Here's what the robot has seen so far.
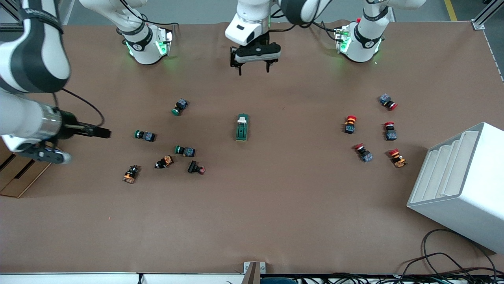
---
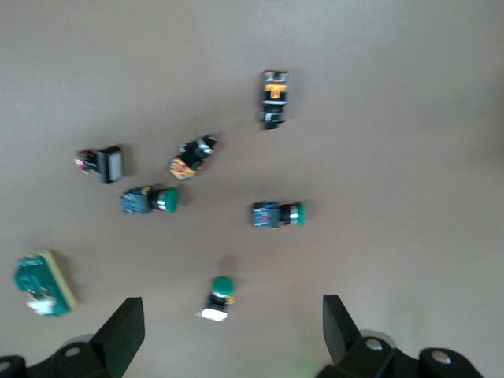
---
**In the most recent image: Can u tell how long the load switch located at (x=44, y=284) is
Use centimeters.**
around 12.3 cm

